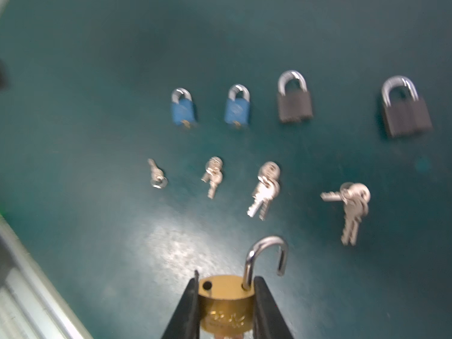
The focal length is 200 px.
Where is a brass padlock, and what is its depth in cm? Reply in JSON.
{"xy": [225, 291], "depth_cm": 8.1}
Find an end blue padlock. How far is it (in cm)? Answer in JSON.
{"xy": [237, 111], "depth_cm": 22.4}
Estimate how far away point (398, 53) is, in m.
0.201
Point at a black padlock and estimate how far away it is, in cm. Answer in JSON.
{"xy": [407, 118], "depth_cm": 17.9}
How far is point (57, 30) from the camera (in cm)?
35.0
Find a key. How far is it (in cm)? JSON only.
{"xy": [217, 175], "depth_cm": 22.7}
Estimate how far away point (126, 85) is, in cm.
28.8
